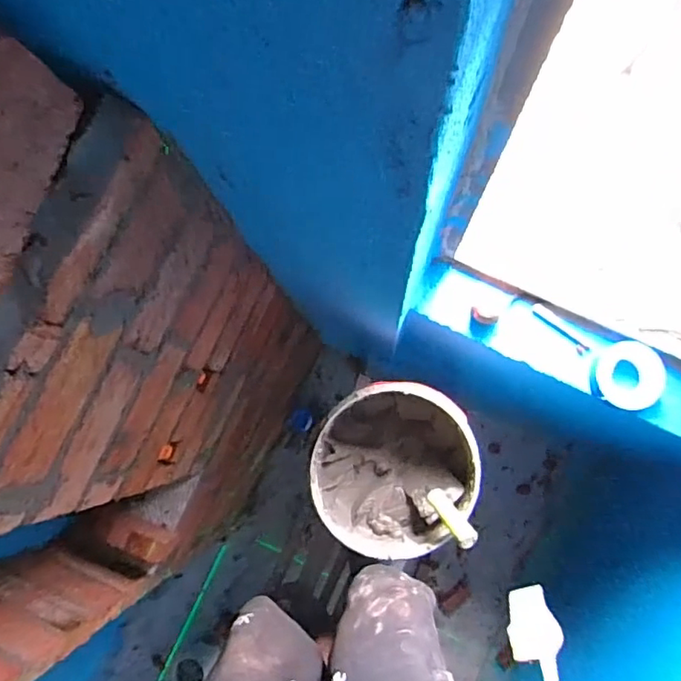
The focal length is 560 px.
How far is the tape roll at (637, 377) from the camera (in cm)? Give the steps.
Opposite edges: (590, 376), (666, 376)
True span ≈ 14.6 cm
Span in the image = 666 − 590 = 76 px
Distance from the camera = focal length × true span / span in the image = 560 × 14.6 / 76 = 107.6 cm
